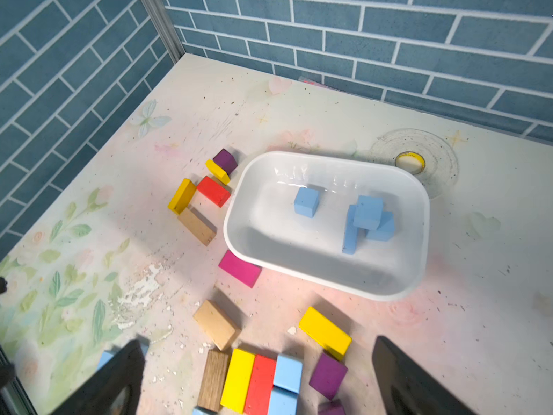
Q: If the gripper closed right now aiming at the blue block at (370, 204), on which side of the gripper, from the camera's view, would the blue block at (370, 204) be left behind, right or left?
(1) right (2) left
A: 1
Q: Which side of centre, right or left, is the only one the blue block at (370, 204) is absent from?
(1) left (2) right
A: 1
